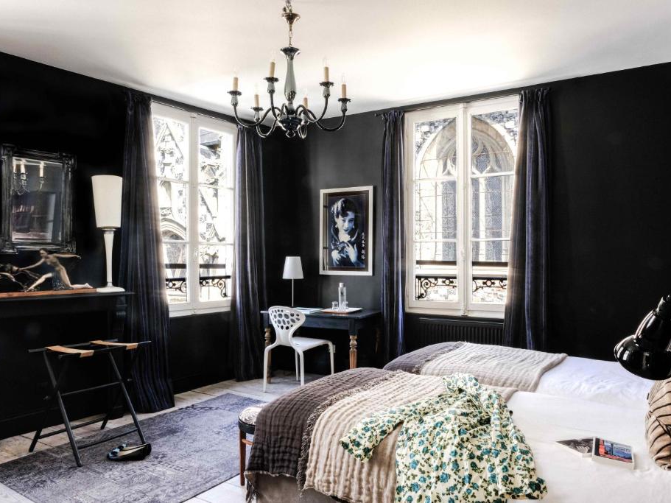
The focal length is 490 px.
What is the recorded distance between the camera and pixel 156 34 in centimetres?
347

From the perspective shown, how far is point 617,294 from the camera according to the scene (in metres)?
4.13

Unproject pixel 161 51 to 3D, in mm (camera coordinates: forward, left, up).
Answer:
(3761, 1313, 1510)

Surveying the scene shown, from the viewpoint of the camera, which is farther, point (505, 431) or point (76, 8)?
point (76, 8)

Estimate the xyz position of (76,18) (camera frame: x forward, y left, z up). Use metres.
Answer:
(3.23, 1.67, 1.51)

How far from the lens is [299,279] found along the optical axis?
18.7 feet

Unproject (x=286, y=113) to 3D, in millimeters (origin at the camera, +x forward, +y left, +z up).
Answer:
(2938, 288, 824)

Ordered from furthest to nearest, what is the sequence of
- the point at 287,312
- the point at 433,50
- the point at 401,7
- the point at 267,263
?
the point at 267,263 > the point at 287,312 > the point at 433,50 > the point at 401,7

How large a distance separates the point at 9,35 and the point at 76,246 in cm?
162

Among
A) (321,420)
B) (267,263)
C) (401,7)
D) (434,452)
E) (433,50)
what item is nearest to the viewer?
(434,452)

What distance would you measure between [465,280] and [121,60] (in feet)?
11.8

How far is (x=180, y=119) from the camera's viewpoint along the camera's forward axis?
16.5 feet

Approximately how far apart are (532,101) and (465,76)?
68cm

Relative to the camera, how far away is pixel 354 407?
2.21 metres

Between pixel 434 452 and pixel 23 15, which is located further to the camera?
pixel 23 15

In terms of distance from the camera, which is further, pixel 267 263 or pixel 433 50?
pixel 267 263

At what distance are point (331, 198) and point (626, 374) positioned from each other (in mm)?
3586

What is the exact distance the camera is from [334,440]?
2054 mm

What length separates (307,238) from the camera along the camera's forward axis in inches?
231

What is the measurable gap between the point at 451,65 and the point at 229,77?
1.91m

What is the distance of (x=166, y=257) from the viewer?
16.1 ft

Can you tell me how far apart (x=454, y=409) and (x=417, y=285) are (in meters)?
3.27

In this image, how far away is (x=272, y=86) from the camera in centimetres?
279
